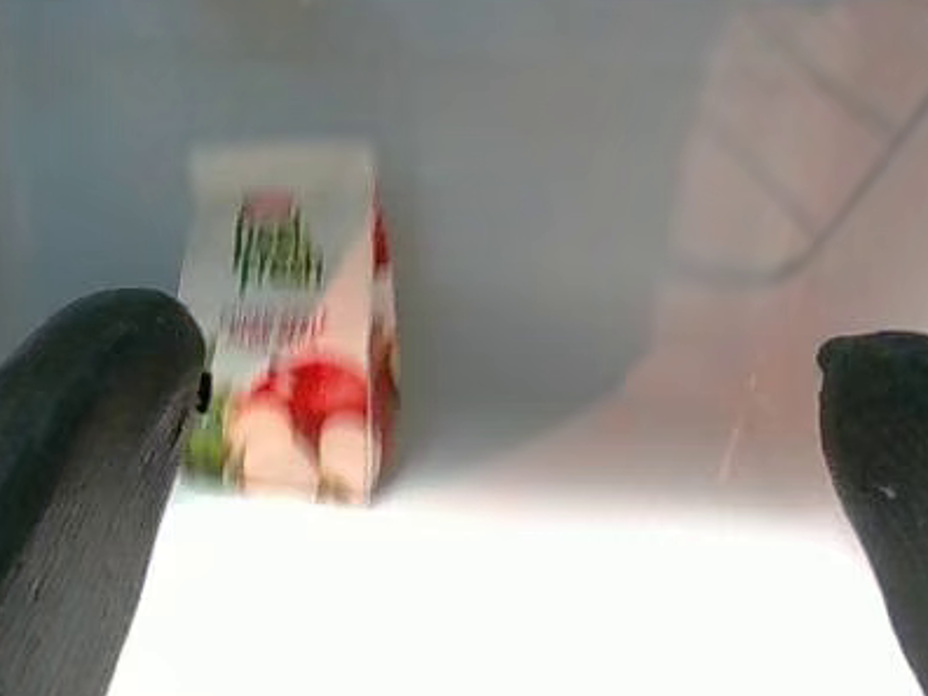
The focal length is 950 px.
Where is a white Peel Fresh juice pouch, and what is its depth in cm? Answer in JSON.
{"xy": [284, 284], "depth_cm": 31.9}
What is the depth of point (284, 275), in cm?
31.9
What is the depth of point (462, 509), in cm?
32.4
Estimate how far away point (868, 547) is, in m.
0.09
